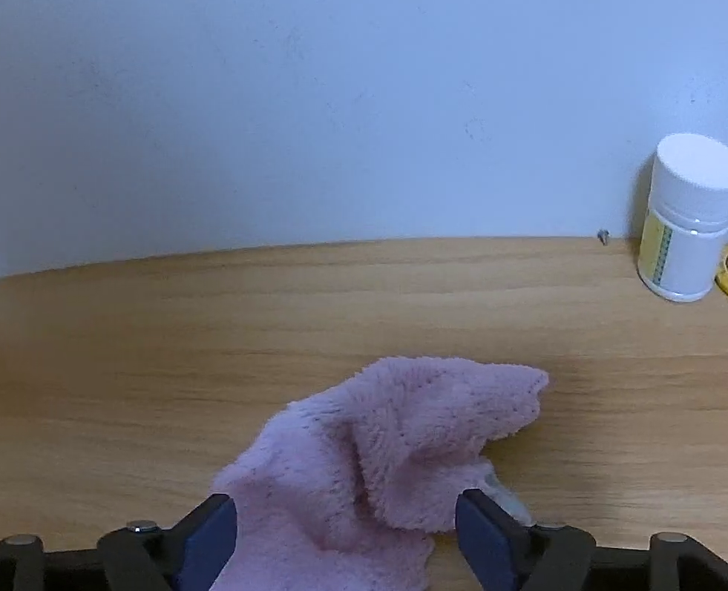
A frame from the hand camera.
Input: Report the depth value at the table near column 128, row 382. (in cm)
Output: 27.8 cm
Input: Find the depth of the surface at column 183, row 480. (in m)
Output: 0.230 m
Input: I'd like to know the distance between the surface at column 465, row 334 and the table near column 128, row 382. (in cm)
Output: 17.9 cm
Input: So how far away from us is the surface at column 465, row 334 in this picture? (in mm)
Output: 251 mm
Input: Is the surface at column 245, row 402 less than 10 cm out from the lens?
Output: no
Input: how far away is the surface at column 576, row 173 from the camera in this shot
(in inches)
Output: 10.1 in
